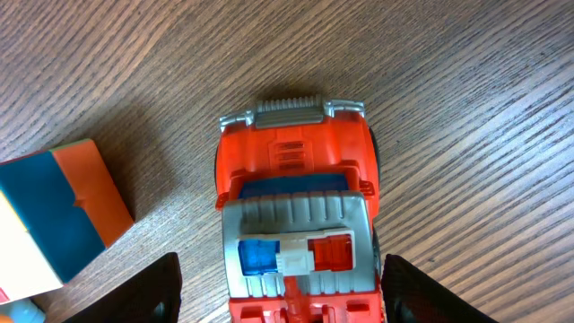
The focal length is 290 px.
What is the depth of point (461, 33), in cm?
12.2
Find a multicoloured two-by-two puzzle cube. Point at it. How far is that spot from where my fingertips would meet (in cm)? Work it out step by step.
Where the fingertips would meet: at (283, 267), depth ≈ 9.5 cm
Multicoloured two-by-two puzzle cube: at (65, 215), depth ≈ 11.6 cm
Forward = object depth − fingertip depth = 11.6 − 9.5 = 2.1 cm
Right of the fingertips ≈ -8.8 cm
Down from the fingertips ≈ -1.3 cm
Distance = √(forward² + right² + down²) = √(2.1² + (-8.8)² + (-1.3)²) = 9.1 cm
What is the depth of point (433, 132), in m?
0.134
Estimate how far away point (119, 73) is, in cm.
13.4
